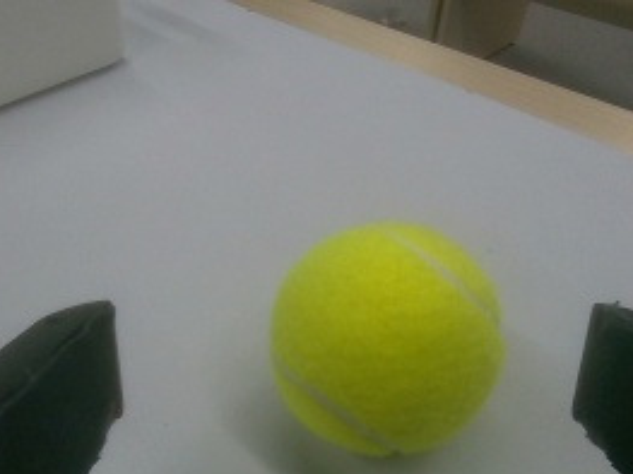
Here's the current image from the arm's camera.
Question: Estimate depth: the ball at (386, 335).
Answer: Somewhere near 12.6 centimeters.

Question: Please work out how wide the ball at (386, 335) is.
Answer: Around 6.0 centimeters, I'd say.

